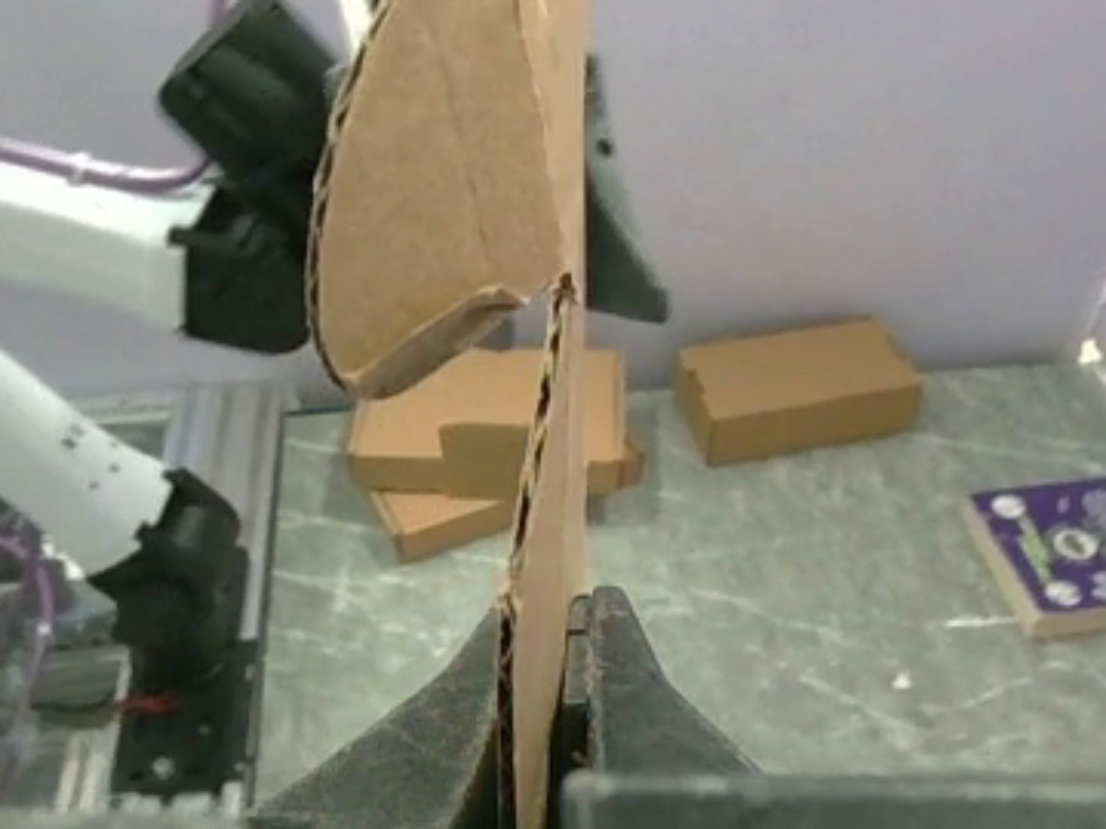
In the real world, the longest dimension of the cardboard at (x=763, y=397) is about 193 mm.
